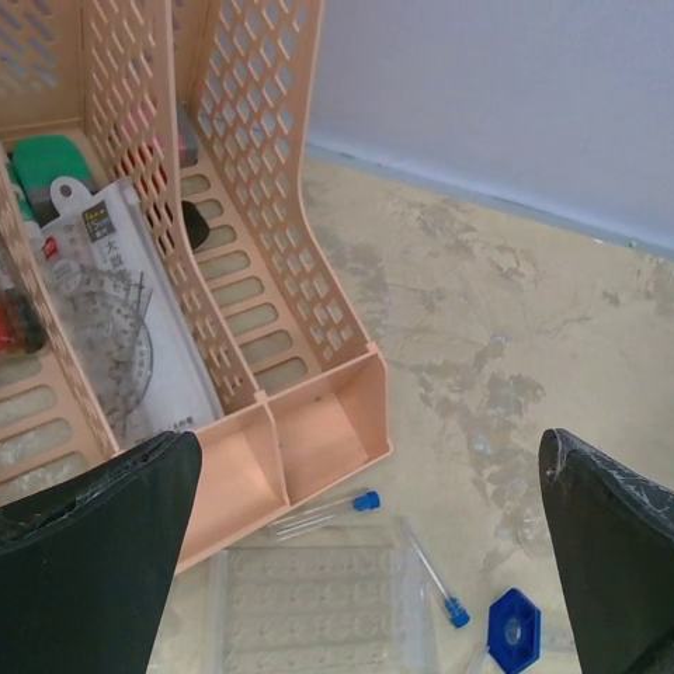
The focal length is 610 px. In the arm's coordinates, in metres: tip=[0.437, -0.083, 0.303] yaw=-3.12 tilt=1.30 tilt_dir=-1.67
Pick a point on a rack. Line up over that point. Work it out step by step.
Rack: at (320, 611)
Where the gripper would land: (214, 551)
Error right in the picture ~ 0.080 m
Error up in the picture ~ -0.030 m
Picture right, in the arm's axes = (cos(yaw), sin(yaw)) = (cos(-3.12), sin(-3.12)) = (-1.000, -0.022)
Picture up, in the arm's axes = (-sin(yaw), cos(yaw)) = (0.022, -1.000)
Move = error right * picture right + error up * picture up = 0.080 * (-1.000, -0.022) + (-0.030) * (0.022, -1.000) = (-0.081, 0.028) m
Target = tip + move = (0.437, -0.083) + (-0.081, 0.028) = (0.356, -0.055) m
Distance to move = sqrt((-0.081)**2 + 0.028**2) = 0.086 m
Lined up to begin with (within 0.02 m)? 0.086 >= 0.02, so no
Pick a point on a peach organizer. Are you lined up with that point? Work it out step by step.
Peach organizer: at (264, 267)
Where the gripper would land: (214, 551)
Error right in the picture ~ 0.015 m
Error up in the picture ~ 0.213 m
Picture right, in the arm's axes = (cos(yaw), sin(yaw)) = (cos(-3.12), sin(-3.12)) = (-1.000, -0.022)
Picture up, in the arm's axes = (-sin(yaw), cos(yaw)) = (0.022, -1.000)
Move = error right * picture right + error up * picture up = 0.015 * (-1.000, -0.022) + 0.213 * (0.022, -1.000) = (-0.010, -0.213) m
Target = tip + move = (0.437, -0.083) + (-0.010, -0.213) = (0.427, -0.296) m
Distance to move = sqrt((-0.010)**2 + (-0.213)**2) = 0.213 m
Lined up (within 0.02 m)? 0.213 >= 0.02, so no
